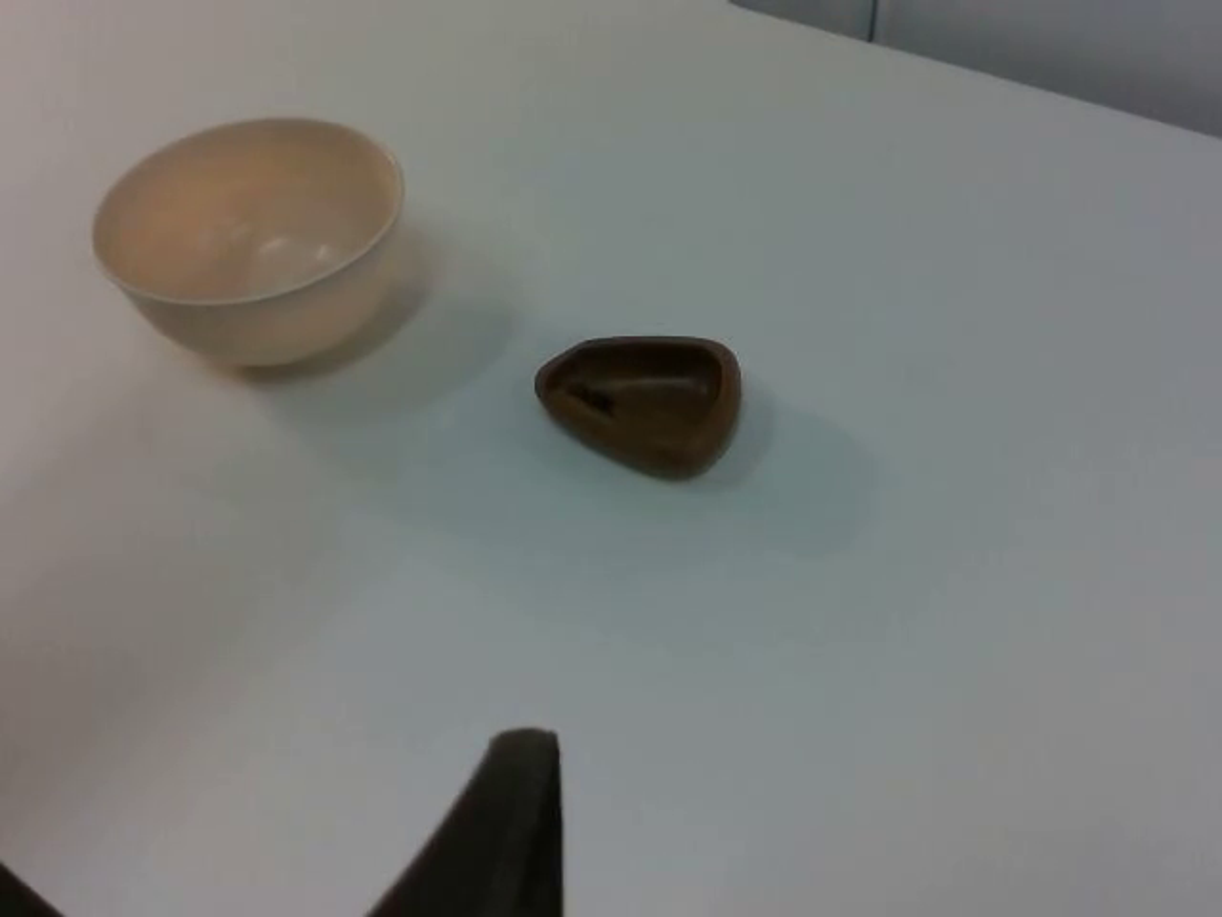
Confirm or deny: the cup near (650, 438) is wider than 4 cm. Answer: yes
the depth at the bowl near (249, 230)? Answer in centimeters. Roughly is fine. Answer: 62 cm
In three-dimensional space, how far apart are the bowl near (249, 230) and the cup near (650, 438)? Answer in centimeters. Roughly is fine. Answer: 26 cm
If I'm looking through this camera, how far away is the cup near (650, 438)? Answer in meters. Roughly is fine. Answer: 0.50 m
